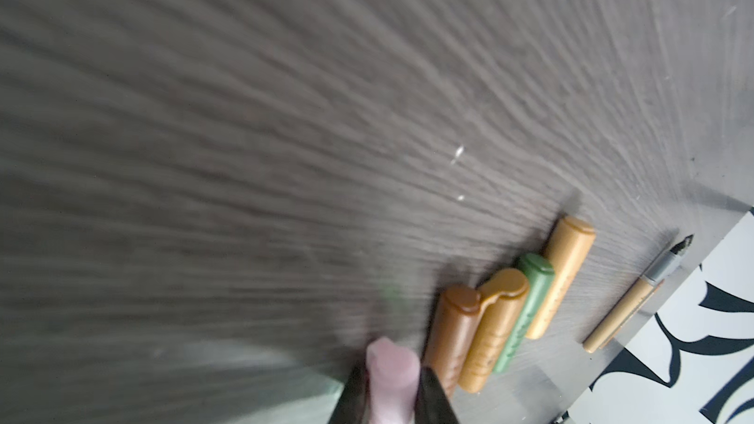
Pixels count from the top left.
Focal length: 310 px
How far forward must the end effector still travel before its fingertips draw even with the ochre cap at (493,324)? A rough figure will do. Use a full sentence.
Projected onto the approach axis, the distance from the fingertips to the ochre cap at (493,324) comes to 2 centimetres.
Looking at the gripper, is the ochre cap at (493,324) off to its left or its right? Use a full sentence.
Horizontally, the ochre cap at (493,324) is offset from the gripper to the right.
